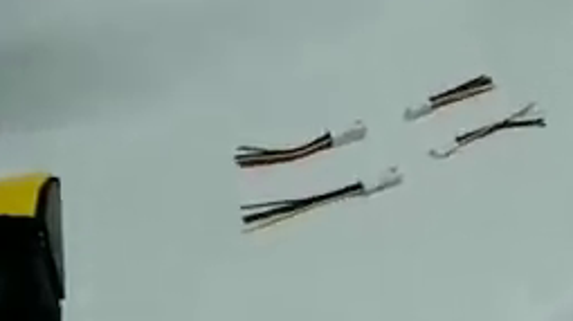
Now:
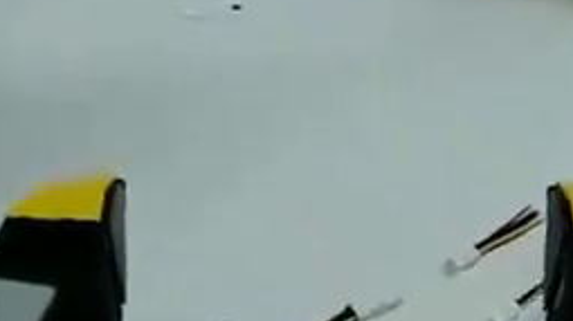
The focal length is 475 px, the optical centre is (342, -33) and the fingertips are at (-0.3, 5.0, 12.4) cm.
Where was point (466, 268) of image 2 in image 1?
[421, 115]
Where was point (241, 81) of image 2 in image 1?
[280, 1]
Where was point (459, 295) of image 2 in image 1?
[411, 132]
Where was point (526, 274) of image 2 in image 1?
[470, 125]
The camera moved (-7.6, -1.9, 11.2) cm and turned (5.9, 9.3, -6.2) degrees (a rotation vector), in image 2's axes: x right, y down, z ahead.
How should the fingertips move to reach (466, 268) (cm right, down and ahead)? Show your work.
Same point in image 1: (421, 115)
Lens distortion: too large to triangulate
Depth by eye ≈ 21.5 cm
Right of the camera ≈ 6.8 cm
Down from the camera ≈ 16.5 cm
From the fingertips = (right, down, depth) − fingertips = (6.8, 16.5, 21.5) − (-0.3, 5.0, 12.4) = (7.1, 11.5, 9.1) cm
If I closed now, would that point be between the fingertips? no
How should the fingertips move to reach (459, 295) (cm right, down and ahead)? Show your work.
Same point in image 1: (411, 132)
Lens distortion: too large to triangulate
Depth by eye ≈ 19.6 cm
Right of the camera ≈ 6.0 cm
Down from the camera ≈ 16.9 cm
From the fingertips = (right, down, depth) − fingertips = (6.0, 16.9, 19.6) − (-0.3, 5.0, 12.4) = (6.3, 11.9, 7.2) cm
If I closed now, would that point be between the fingertips? no
